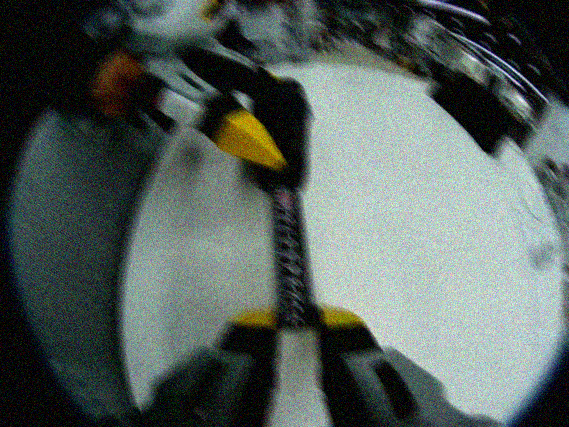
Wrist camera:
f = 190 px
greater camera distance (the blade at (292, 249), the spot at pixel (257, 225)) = the spot at pixel (257, 225)
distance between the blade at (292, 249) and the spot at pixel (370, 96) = 0.318 metres
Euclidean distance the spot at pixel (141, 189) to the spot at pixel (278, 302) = 0.244 metres
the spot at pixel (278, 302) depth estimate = 0.114 metres
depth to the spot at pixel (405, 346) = 0.102 metres
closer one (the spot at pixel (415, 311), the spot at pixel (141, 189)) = the spot at pixel (415, 311)
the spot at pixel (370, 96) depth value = 0.274 metres
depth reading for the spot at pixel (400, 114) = 0.247 metres
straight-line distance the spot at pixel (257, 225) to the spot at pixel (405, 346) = 0.160 metres
